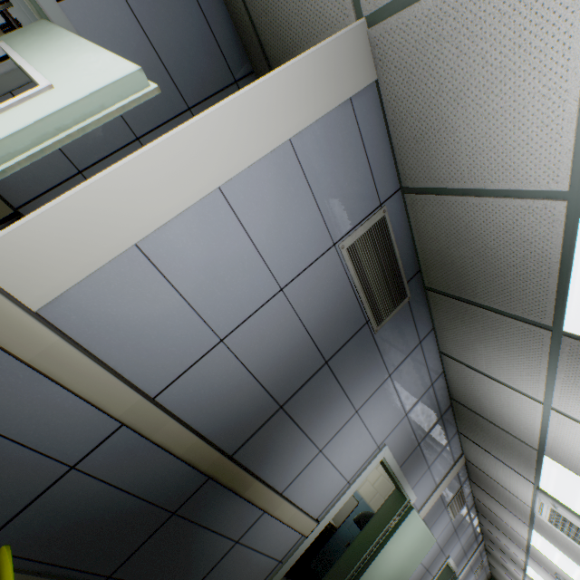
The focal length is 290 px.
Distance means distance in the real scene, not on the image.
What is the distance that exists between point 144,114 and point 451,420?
5086 millimetres

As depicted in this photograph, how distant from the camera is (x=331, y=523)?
4609 mm

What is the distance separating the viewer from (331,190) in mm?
1842

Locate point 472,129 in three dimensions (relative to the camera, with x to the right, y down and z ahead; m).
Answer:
(0.96, -0.84, 1.52)

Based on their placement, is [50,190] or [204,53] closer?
[50,190]

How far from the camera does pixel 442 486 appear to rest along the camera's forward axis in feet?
15.6

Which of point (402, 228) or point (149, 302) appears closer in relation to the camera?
point (149, 302)

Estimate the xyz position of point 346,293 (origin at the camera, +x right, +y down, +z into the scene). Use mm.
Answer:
(430, 24, 2201)

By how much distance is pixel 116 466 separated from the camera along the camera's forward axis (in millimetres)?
1632

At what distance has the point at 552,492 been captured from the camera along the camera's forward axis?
11.1ft

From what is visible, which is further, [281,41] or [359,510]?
[359,510]

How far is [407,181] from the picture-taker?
2.06 metres

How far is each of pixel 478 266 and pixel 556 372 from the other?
3.30 feet

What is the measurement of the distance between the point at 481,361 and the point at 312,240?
7.08 feet

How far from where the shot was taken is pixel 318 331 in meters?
2.16

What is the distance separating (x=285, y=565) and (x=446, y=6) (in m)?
4.35

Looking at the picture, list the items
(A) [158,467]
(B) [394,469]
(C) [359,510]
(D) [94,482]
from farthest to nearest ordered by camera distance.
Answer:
(C) [359,510], (B) [394,469], (A) [158,467], (D) [94,482]

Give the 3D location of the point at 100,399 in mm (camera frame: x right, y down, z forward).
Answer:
(-931, 535, 1422)

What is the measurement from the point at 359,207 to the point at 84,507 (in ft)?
8.00

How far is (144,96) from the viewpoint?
42.6 inches

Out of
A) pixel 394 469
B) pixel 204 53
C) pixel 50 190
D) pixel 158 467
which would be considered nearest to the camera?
pixel 158 467

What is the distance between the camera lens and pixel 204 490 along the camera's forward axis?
6.69 ft

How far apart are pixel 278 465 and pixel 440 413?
8.51 feet
